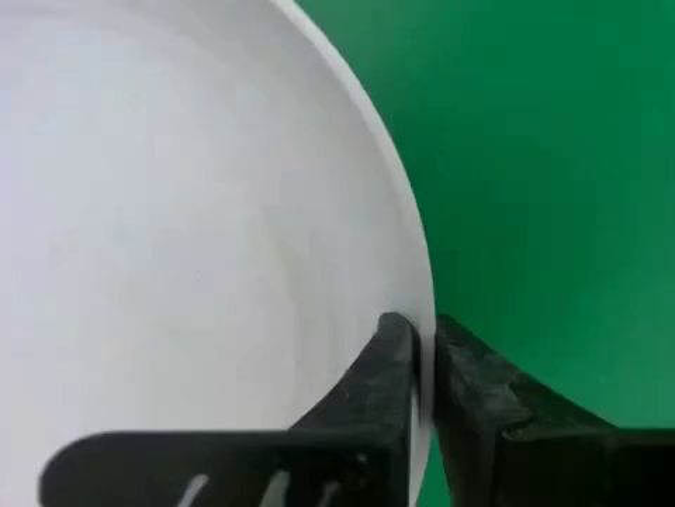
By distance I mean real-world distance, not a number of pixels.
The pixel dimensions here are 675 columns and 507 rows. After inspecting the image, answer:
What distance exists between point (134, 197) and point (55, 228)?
2.3cm

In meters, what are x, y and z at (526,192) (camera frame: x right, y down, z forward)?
(0.054, -0.018, 0.127)

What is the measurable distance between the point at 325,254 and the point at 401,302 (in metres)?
0.026

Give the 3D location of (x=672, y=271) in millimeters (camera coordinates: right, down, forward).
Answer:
(103, 5, 130)

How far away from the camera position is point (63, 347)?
0.440 feet

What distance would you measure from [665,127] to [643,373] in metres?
0.076

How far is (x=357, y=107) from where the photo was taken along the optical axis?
0.099m

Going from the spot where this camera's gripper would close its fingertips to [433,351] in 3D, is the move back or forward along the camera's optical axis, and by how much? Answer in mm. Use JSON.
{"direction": "back", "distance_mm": 25}

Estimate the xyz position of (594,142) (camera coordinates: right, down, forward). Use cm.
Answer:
(7.4, -3.2, 12.5)

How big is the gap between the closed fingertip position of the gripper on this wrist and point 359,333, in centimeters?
1.8

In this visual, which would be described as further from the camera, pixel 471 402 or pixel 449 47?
pixel 449 47

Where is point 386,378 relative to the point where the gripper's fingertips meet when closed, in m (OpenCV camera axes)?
(-0.012, -0.001, -0.038)

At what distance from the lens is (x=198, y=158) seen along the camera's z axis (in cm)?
12.4

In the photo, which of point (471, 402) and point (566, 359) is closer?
point (471, 402)

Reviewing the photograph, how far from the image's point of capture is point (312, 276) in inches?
4.95

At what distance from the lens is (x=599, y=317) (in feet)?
0.433

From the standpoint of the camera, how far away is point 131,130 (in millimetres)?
123

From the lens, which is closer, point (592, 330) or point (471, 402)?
point (471, 402)

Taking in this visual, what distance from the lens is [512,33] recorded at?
12.1 centimetres

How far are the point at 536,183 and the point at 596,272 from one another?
0.033 m

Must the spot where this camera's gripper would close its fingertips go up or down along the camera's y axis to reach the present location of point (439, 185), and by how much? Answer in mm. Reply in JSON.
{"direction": "up", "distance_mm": 39}

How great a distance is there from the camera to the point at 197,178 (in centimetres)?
12.6

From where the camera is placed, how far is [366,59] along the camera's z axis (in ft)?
0.401

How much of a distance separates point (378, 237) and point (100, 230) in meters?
0.077
